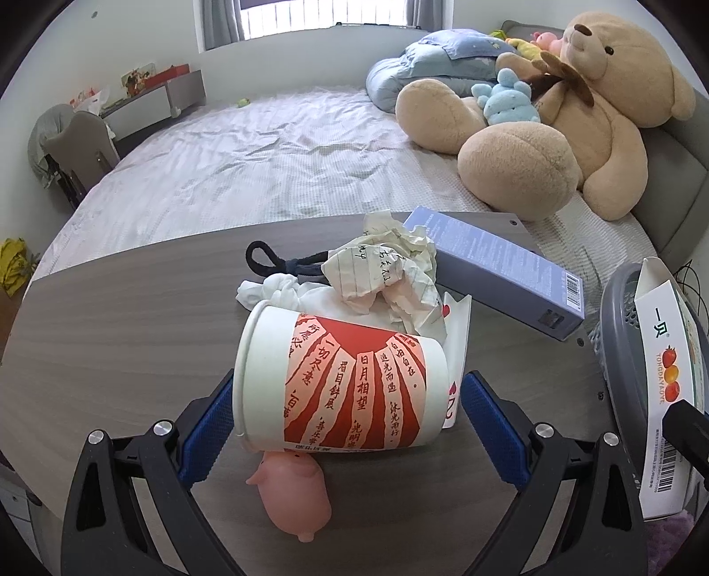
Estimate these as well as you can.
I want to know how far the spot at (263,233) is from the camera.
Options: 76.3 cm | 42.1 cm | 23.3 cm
23.3 cm
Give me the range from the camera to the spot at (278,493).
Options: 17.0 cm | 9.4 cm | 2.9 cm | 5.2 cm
9.4 cm
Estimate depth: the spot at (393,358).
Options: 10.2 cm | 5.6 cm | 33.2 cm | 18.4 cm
10.2 cm
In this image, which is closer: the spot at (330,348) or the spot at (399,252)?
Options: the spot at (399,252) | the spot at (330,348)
the spot at (330,348)
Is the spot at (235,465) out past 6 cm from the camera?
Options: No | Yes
Yes
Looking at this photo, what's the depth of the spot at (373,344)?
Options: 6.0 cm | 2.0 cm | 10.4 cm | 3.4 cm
10.4 cm
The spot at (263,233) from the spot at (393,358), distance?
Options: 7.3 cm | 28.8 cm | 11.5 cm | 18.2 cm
18.2 cm
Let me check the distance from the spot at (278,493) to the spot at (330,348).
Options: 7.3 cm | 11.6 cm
7.3 cm
